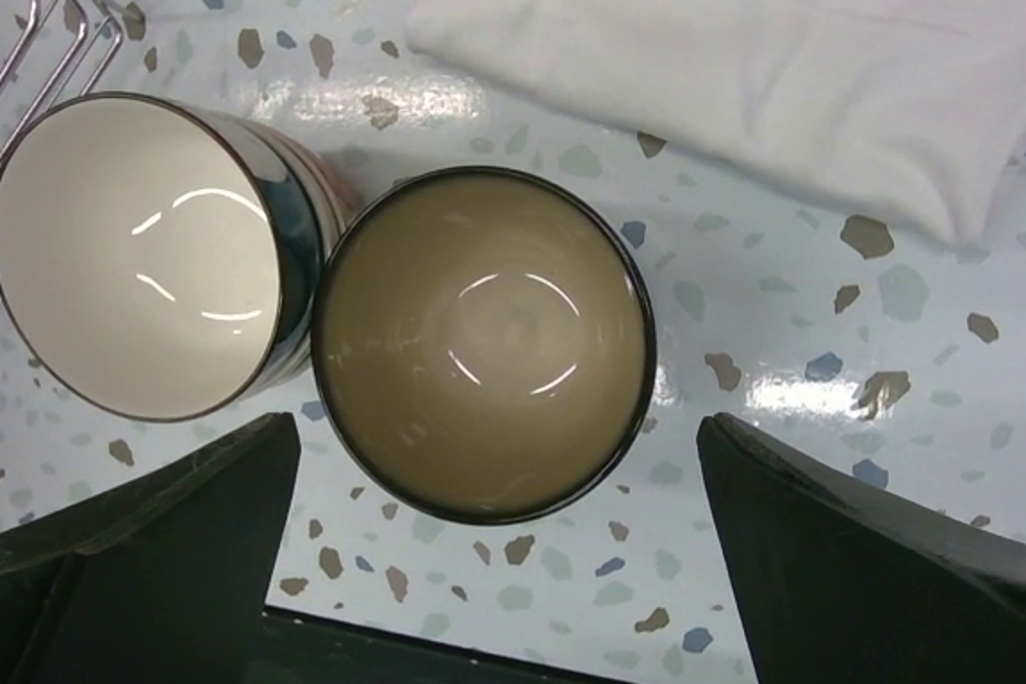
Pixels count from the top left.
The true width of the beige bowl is 0.122 m.
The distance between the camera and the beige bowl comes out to 0.296 m.
